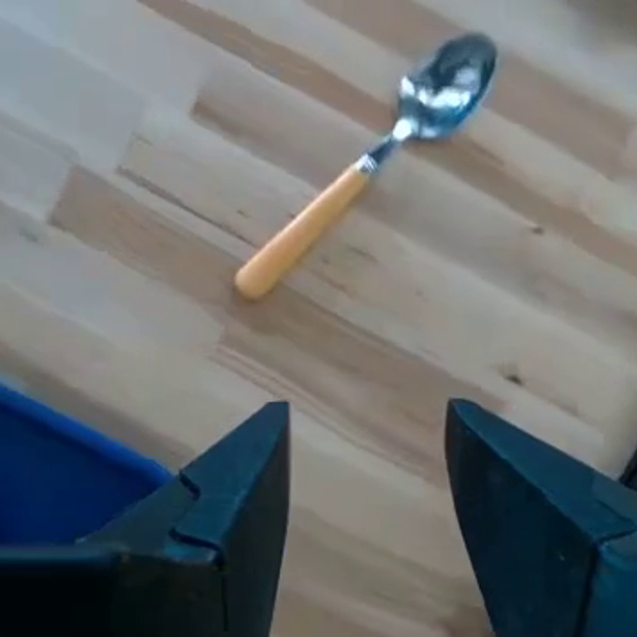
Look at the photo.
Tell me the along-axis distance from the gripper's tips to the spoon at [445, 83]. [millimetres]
249 mm.
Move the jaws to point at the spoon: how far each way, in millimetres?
59 mm to the right / 68 mm up.
